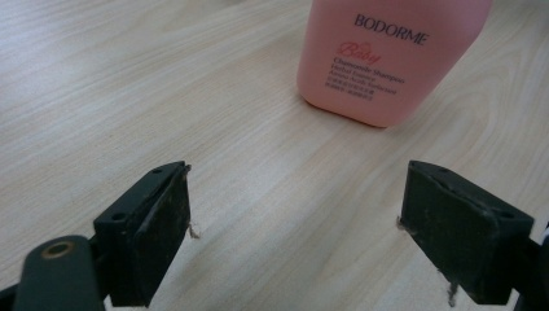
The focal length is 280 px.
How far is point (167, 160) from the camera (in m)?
0.132
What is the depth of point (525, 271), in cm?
5.8
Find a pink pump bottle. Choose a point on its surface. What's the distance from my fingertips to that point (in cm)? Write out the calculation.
Where the fingertips would meet: pixel (300, 171), depth: about 11.2 cm
Pink pump bottle: pixel (386, 46), depth: about 12.1 cm
Ahead = object depth - fingertip depth = 12.1 - 11.2 = 0.9 cm
Right of the fingertips: about 3.8 cm
Down from the fingertips: about -5.4 cm
Distance = sqrt(ahead^2 + right^2 + down^2) = sqrt(0.9^2 + 3.8^2 + (-5.4)^2) = 6.7 cm
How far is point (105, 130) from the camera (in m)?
0.137
